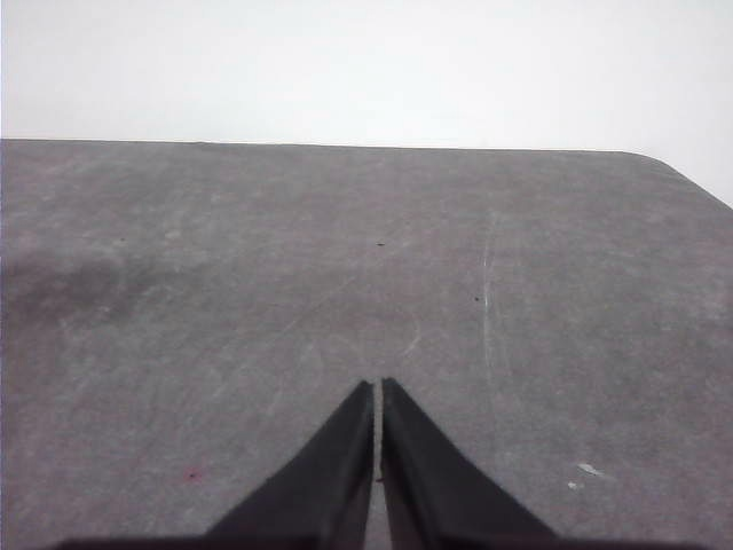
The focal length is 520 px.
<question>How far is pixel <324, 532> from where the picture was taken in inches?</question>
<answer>2.6 inches</answer>
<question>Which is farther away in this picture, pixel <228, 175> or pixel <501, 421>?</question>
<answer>pixel <228, 175></answer>
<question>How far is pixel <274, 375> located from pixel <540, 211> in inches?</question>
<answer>13.5 inches</answer>
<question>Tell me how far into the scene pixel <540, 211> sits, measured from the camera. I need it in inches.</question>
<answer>21.0 inches</answer>
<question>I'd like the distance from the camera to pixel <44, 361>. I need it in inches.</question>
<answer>12.4 inches</answer>
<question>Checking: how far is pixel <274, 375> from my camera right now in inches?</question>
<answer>12.3 inches</answer>
